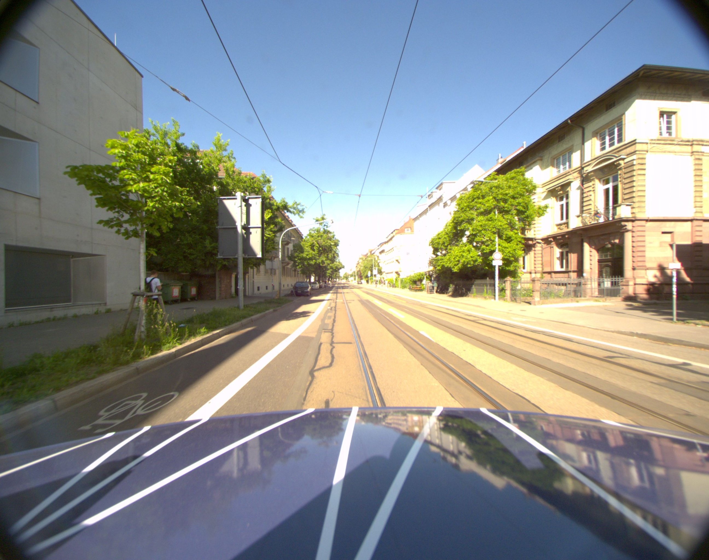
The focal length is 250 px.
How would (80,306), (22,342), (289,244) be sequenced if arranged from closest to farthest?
(22,342) → (80,306) → (289,244)

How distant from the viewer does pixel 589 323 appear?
1022cm

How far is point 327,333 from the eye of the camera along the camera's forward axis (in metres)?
7.81

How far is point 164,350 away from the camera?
562 centimetres

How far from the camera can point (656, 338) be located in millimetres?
7448

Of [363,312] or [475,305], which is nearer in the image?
[363,312]

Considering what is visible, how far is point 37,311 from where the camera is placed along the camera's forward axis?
873 centimetres

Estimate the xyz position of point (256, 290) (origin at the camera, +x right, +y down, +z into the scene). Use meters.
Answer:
(-10.11, 0.82, 25.40)

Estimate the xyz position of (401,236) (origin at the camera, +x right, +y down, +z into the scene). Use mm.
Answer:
(13967, -13977, 75436)

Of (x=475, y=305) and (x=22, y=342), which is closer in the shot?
(x=22, y=342)

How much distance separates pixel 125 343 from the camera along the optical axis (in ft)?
18.0

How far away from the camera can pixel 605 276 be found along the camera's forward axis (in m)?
16.6

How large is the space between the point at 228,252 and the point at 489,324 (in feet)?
41.5

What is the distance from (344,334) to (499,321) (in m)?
7.30

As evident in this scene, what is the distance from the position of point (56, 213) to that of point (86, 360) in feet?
27.3

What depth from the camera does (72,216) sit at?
9.59 meters

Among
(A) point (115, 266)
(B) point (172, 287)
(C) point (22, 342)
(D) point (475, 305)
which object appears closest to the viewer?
(C) point (22, 342)

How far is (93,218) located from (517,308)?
22.0 meters

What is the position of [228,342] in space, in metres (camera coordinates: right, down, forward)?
(-3.64, 1.71, 7.11)

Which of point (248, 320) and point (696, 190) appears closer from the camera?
point (248, 320)

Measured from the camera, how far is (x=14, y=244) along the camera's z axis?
7912mm

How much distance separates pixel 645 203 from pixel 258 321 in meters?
22.3

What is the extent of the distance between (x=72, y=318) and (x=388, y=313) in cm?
1303
